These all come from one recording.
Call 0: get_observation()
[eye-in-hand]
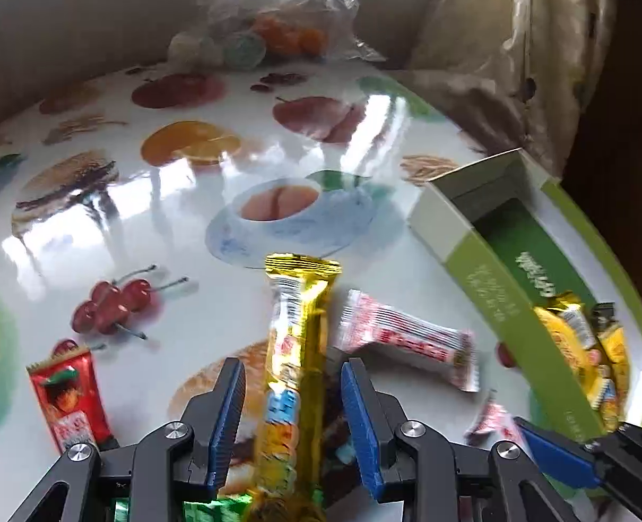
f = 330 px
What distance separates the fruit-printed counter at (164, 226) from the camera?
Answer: I'd estimate 17.5cm.
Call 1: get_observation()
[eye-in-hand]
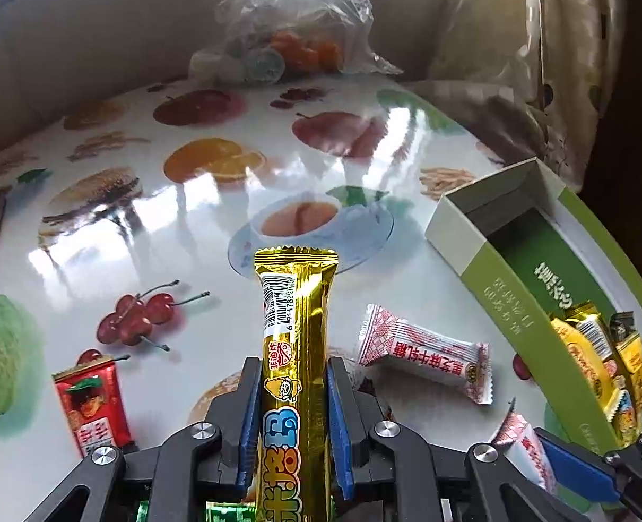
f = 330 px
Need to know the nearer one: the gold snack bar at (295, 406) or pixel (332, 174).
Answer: The nearer one is the gold snack bar at (295, 406).
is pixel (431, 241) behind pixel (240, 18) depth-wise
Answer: no
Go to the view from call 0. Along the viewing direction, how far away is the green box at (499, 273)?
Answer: It's about 15.8cm away.
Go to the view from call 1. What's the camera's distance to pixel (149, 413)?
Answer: Approximately 12.5cm.
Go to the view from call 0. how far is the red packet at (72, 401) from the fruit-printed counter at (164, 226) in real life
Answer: My estimate is 11.2cm.
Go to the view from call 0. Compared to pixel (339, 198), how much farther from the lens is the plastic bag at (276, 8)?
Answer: About 5.2cm.
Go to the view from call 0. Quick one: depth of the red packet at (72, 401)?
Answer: Its depth is about 9.7cm.
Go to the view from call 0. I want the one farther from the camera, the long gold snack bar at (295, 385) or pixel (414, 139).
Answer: Pixel (414, 139) lies farther out.
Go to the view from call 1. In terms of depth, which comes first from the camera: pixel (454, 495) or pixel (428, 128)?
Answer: Pixel (454, 495) is in front.
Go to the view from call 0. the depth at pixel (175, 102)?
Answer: Roughly 25.8cm from the viewpoint.
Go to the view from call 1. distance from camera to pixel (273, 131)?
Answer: Roughly 27.0cm.
